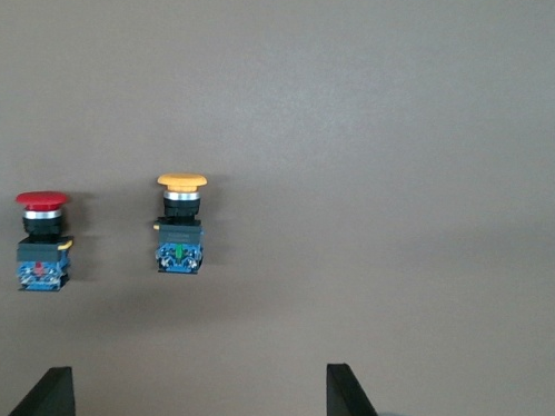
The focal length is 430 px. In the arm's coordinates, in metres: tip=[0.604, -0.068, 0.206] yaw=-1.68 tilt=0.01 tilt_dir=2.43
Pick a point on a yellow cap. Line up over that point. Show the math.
Yellow cap: at (177, 181)
Spot straight below the gripper: (214, 255)
Offset right in the picture ≈ -0.027 m
Offset up in the picture ≈ 0.064 m
Picture right, in the arm's axes = (cos(yaw), sin(yaw)) = (cos(-1.68), sin(-1.68)) = (-0.109, -0.994)
Picture up, in the arm's axes = (-sin(yaw), cos(yaw)) = (0.994, -0.109)
Move = offset right × picture right + offset up × picture up = -0.027 × (-0.109, -0.994) + 0.064 × (0.994, -0.109) = (0.067, 0.020) m
Goal = tip + move = (0.604, -0.068) + (0.067, 0.020) = (0.671, -0.048) m
Length of the move = √(0.067² + 0.020²) = 0.070 m
Lined up to begin with (within 0.02 m)? 0.070 ≥ 0.02, so no
